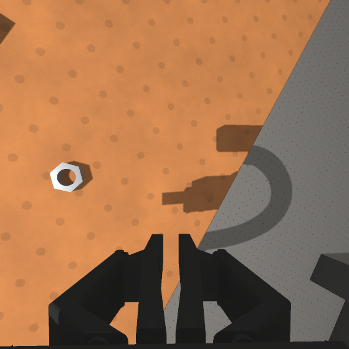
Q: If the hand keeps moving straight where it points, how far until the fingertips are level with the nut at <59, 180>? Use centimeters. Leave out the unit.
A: 6.4
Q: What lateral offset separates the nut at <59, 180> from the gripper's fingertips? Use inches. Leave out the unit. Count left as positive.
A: 4.2
